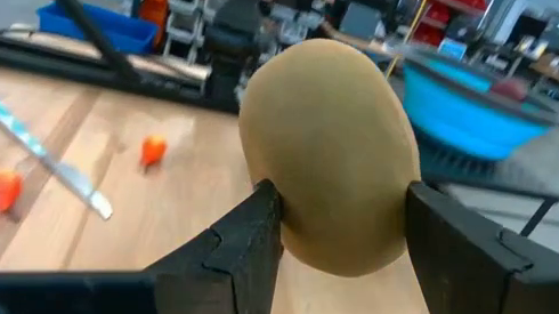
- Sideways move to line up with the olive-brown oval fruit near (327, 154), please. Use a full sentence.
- Taken left-right from the claw, the olive-brown oval fruit near (327, 154) is located 4 millimeters to the left.
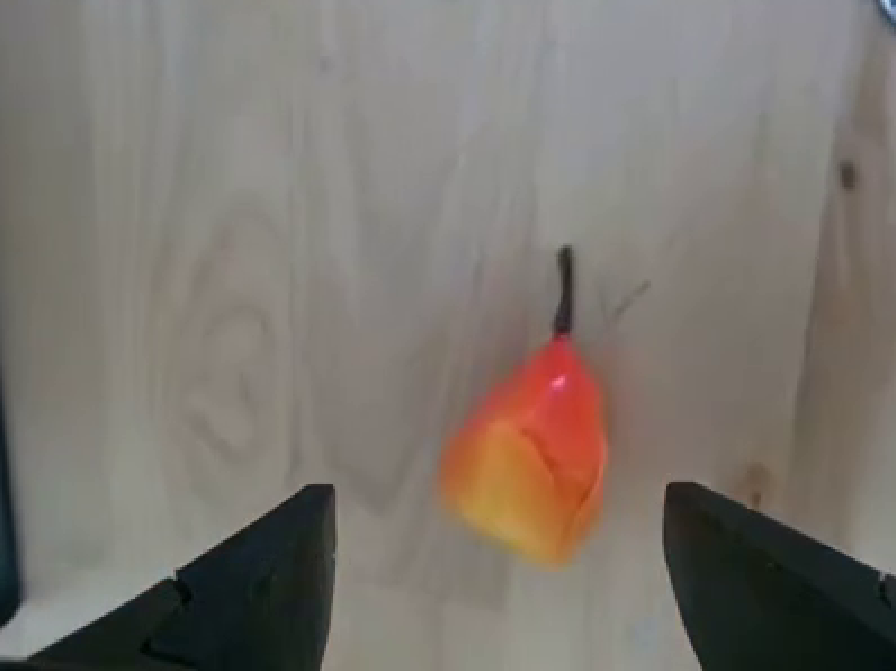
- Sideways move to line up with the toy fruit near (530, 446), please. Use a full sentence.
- Taken left-right from the claw, the toy fruit near (530, 446) is located 5 millimeters to the right.
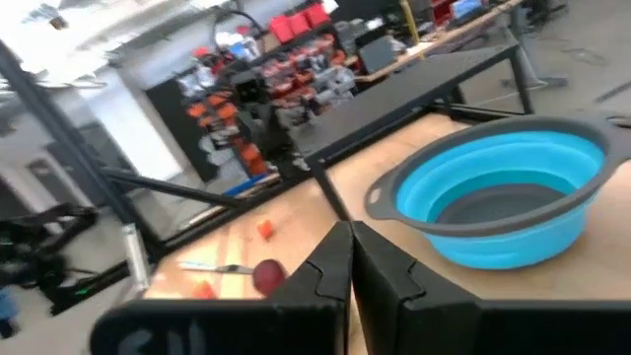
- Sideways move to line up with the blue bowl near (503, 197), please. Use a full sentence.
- Taken left-right from the claw, the blue bowl near (503, 197) is located 204 millimeters to the right.
